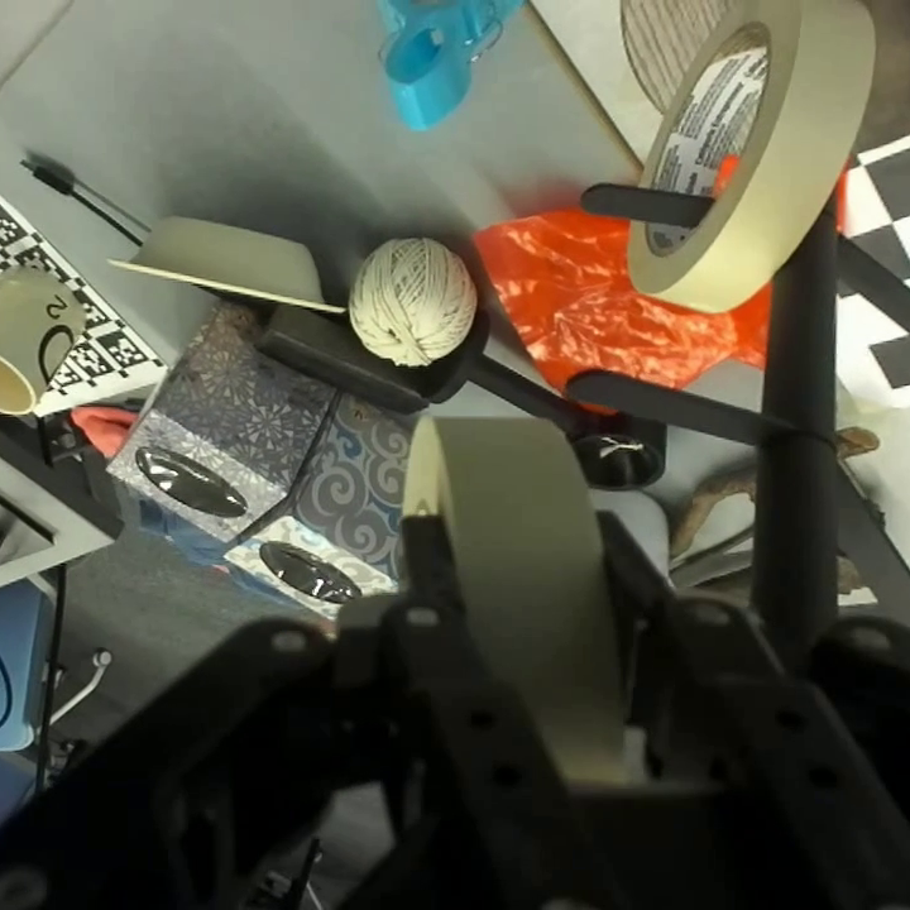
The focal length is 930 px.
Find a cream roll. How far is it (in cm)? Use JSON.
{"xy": [528, 569], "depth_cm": 15.4}
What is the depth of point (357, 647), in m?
0.128
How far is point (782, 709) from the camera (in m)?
0.099
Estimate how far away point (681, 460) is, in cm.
69.1
